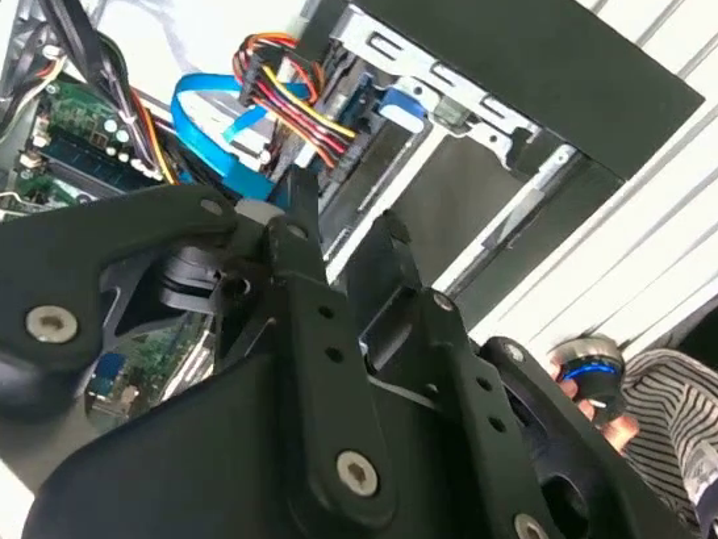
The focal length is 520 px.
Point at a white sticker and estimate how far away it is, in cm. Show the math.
Position in the image: (706, 466)
Opposite edges: (685, 485), (717, 454)
Span in pixels = √((717 - 685)² + (485 - 454)²) = 45 px
Actual span ≈ 5.6 cm
Depth = focal length · actual span / span in pixels = 520 · 5.6 / 45 = 64.7 cm
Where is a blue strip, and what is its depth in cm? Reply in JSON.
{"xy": [601, 367], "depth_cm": 44.7}
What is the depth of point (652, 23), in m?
0.325
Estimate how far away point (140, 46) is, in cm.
34.2
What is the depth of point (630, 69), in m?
0.170
